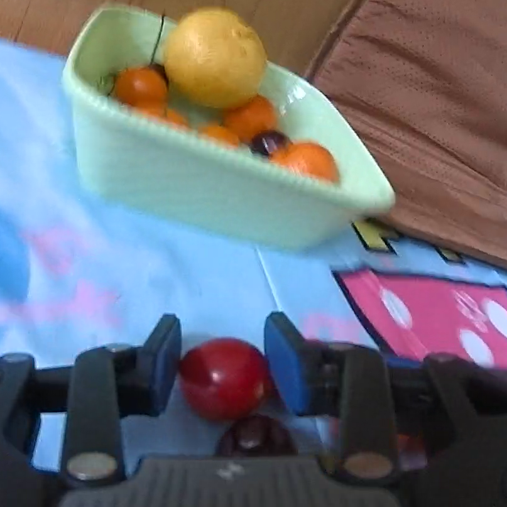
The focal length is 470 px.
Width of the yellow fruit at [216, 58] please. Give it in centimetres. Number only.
6.8
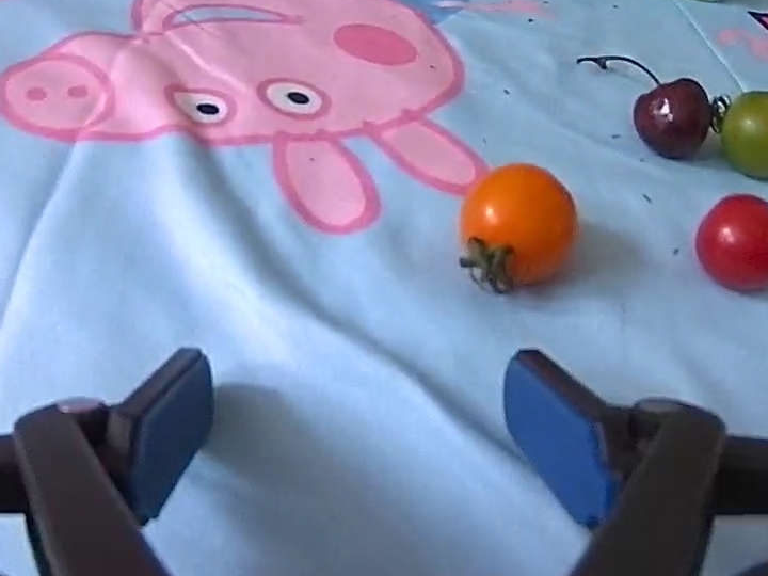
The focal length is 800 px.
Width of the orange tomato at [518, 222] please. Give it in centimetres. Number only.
3.0
